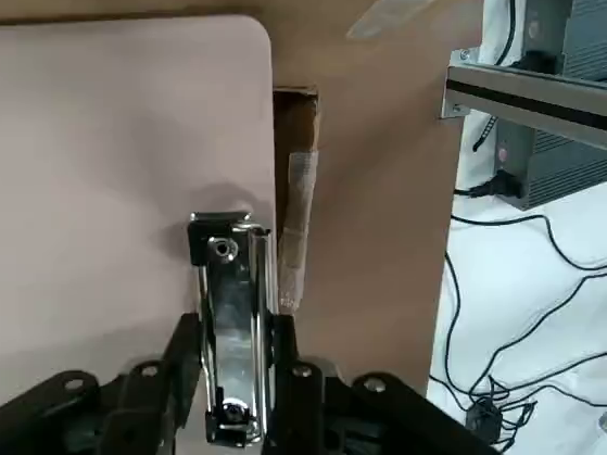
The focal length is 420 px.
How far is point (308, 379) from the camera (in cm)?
10.4
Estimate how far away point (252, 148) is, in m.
0.14
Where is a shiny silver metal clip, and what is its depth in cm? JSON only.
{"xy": [229, 245], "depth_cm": 13.5}
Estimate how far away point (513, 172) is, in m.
0.52
